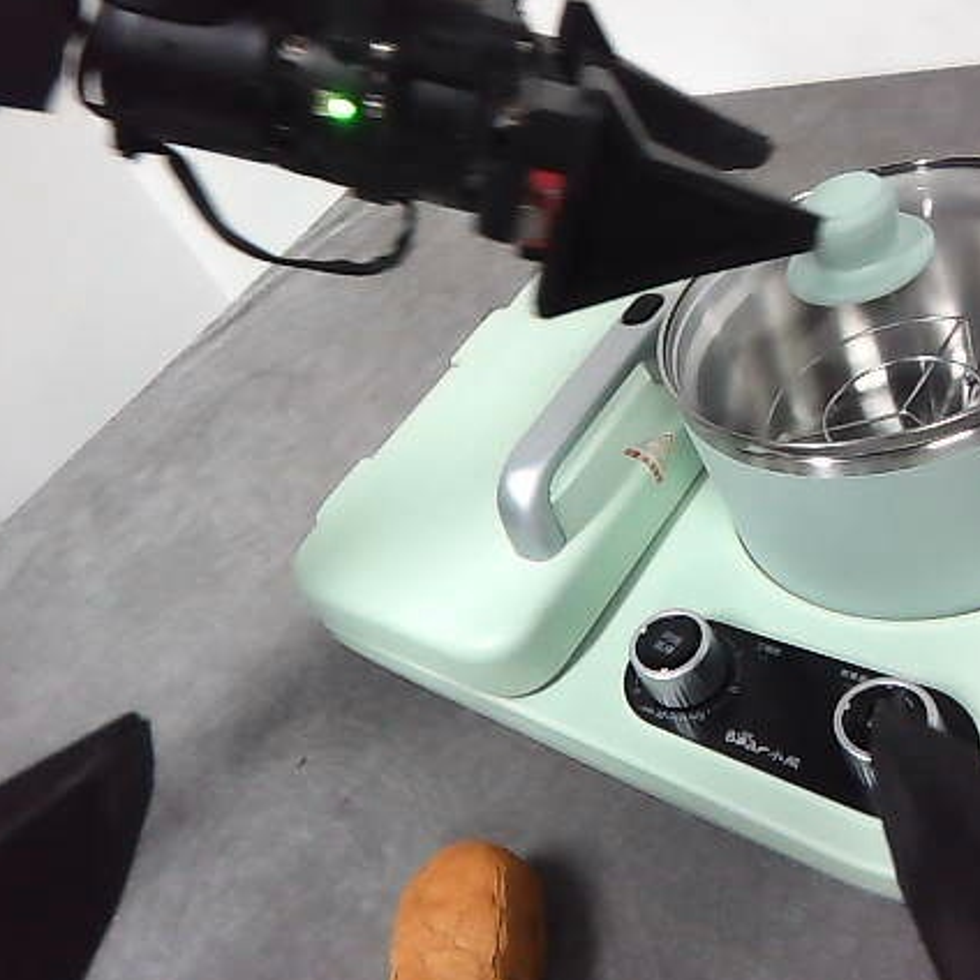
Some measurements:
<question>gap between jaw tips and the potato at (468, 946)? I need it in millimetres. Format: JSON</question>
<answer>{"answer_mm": 293}</answer>
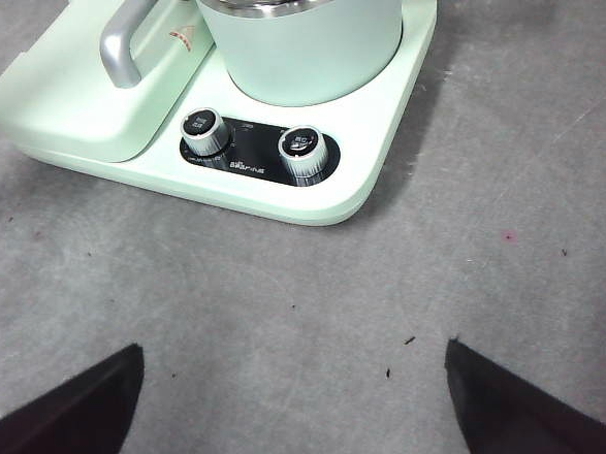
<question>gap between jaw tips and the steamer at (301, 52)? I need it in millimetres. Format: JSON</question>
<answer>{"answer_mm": 264}</answer>
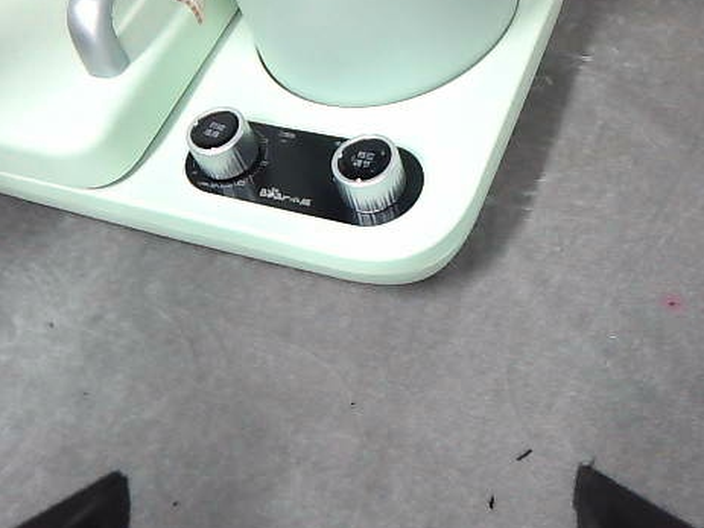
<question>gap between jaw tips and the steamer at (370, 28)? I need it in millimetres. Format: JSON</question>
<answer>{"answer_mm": 266}</answer>
